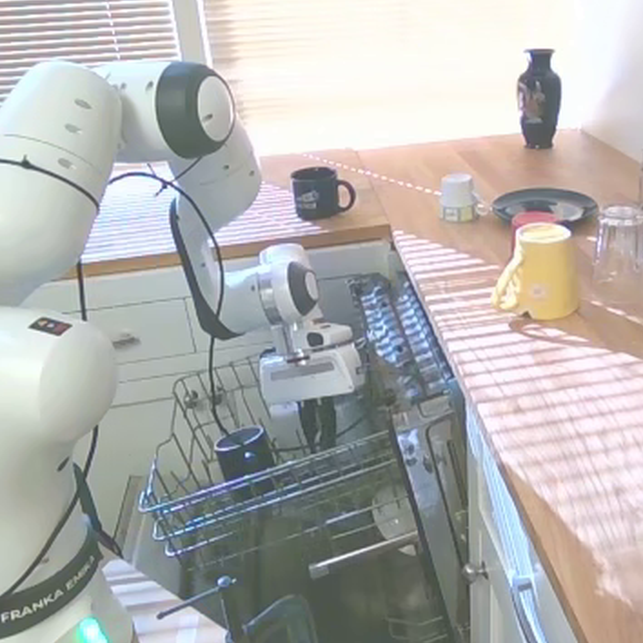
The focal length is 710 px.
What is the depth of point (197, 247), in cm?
97.7
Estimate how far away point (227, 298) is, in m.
1.05
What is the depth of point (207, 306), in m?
1.05
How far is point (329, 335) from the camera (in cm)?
111.6
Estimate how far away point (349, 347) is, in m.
1.14
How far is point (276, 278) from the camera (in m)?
1.06
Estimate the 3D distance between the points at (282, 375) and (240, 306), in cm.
18.9
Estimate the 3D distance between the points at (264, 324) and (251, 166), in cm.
27.5
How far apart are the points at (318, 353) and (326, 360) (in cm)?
1.9
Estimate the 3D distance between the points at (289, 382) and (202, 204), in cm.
38.7
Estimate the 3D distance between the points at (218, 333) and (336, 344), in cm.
18.3
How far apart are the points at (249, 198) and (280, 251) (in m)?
0.22
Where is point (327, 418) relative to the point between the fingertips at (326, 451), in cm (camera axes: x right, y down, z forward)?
0.5, -5.6, -1.2
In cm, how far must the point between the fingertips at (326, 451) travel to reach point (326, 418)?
6.0
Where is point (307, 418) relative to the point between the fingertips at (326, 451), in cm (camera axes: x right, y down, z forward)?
-3.0, -5.3, 0.3
